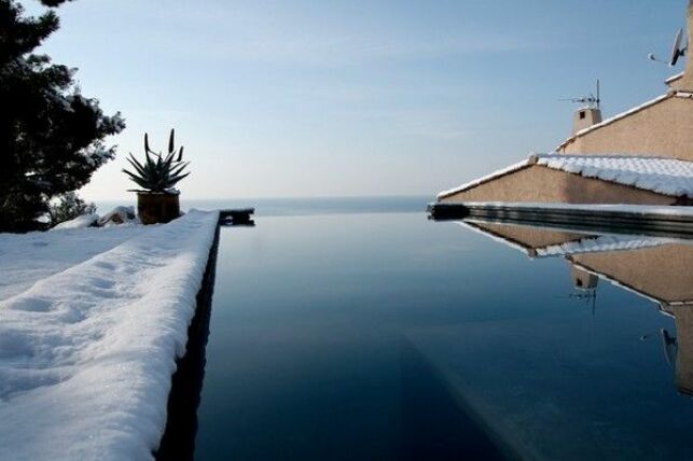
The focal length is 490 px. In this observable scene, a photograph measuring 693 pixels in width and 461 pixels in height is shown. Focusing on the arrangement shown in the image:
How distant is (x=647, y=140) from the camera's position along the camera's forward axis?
19.2 m

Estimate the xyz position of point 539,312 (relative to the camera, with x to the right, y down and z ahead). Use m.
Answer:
(1.57, 0.67, 4.00)

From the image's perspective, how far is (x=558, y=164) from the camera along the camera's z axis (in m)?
15.7

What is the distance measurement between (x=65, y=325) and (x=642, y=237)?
7746 millimetres

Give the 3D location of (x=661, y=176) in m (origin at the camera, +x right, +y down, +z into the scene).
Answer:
(8.70, -1.50, 13.60)

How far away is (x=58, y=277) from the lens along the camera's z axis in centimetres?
332

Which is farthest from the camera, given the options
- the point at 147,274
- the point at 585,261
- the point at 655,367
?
the point at 585,261

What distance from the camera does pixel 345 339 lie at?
11.3 ft

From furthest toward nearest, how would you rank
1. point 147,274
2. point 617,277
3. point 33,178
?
point 33,178, point 617,277, point 147,274

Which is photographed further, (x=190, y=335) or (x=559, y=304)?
(x=559, y=304)

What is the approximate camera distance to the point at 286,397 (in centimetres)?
242

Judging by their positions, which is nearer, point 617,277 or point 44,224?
point 617,277

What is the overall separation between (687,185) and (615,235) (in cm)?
677

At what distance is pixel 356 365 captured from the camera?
2.89 m

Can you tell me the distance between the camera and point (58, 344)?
6.92ft

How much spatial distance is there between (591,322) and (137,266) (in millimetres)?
3581

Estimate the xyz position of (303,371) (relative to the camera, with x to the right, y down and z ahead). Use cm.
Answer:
(-25, 81, 282)

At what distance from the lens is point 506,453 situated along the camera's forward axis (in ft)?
6.30

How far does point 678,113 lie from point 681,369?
61.6 ft

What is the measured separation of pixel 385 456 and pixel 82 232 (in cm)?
832

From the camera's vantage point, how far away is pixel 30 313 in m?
2.46

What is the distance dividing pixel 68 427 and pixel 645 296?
4061mm

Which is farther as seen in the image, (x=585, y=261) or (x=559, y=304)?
(x=585, y=261)
